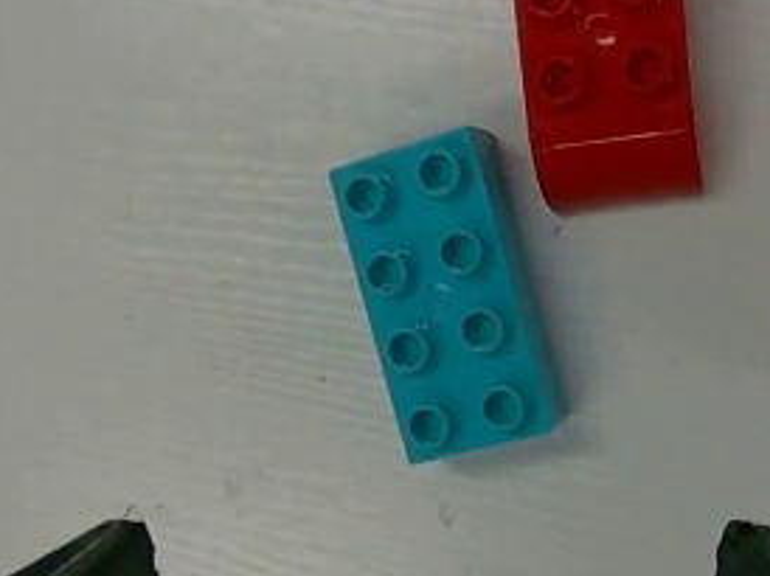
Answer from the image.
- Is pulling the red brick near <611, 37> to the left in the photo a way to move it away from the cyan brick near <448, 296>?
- No
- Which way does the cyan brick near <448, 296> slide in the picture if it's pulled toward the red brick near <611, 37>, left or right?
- Right
